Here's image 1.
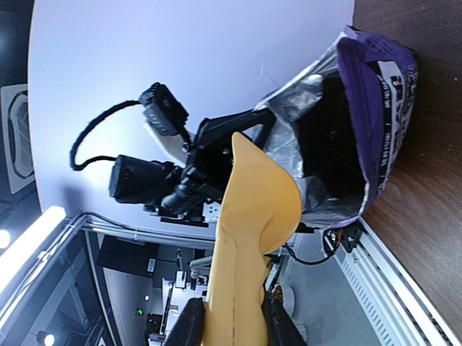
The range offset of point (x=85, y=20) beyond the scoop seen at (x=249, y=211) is 0.429 m.
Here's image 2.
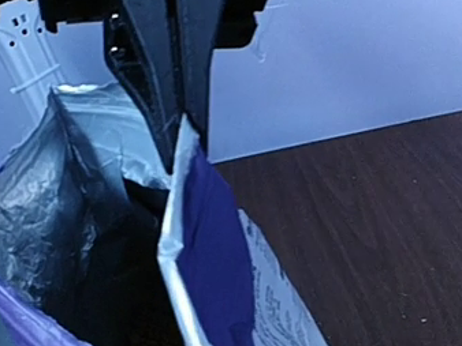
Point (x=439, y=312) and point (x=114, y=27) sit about 0.413 m from each other.
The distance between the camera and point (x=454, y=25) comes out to 0.703 m.
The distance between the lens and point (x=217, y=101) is 0.732 m.
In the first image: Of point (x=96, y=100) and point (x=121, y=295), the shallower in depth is point (x=96, y=100).
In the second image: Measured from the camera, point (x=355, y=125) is 0.785 m away.
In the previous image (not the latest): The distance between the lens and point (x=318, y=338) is 0.524 m.
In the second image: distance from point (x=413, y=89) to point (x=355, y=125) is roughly 0.123 m
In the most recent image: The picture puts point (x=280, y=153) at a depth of 0.719 m.
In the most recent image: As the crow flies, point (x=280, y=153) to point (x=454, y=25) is 0.377 m.
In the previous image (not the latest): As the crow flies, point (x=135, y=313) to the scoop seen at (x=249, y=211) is 5.426 m.
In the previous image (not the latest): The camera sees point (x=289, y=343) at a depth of 0.061 m.
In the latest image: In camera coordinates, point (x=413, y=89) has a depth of 0.759 m.
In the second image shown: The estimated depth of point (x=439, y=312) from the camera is 0.428 m.
